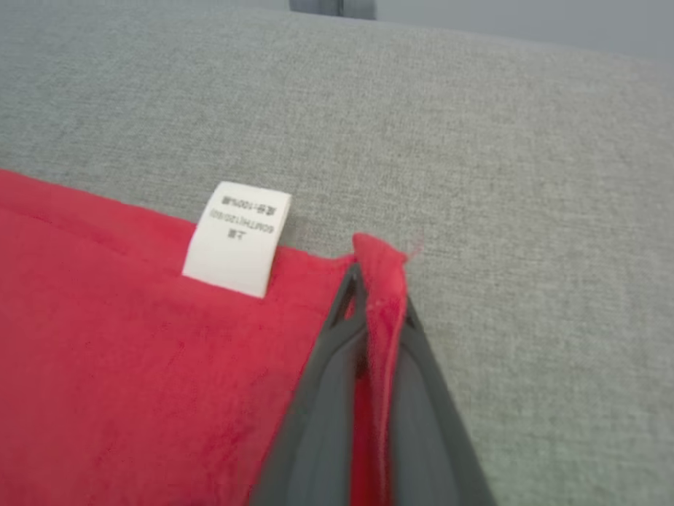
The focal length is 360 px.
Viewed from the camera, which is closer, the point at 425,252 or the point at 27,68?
the point at 425,252

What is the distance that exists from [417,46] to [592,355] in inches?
6.44

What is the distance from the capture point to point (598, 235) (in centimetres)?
11.5

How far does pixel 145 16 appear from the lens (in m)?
0.20

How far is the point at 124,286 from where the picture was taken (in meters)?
0.11

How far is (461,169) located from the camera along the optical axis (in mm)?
131

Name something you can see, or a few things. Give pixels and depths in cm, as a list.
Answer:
- white care label [238, 238]: 10.3 cm

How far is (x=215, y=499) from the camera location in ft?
0.27

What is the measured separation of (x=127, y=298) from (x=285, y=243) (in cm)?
4.7

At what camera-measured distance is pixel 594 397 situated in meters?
0.09

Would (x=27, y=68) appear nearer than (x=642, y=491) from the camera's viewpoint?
No

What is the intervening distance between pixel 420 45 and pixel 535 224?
11.9 cm

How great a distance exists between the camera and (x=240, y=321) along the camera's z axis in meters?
0.10

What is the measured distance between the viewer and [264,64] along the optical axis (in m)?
0.17

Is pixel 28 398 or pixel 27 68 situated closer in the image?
pixel 28 398

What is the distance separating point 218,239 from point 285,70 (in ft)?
0.34

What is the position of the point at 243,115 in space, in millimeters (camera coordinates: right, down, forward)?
(-38, -56, 149)

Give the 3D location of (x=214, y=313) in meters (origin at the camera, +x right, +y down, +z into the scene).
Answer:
(-0.034, 0.017, 0.104)
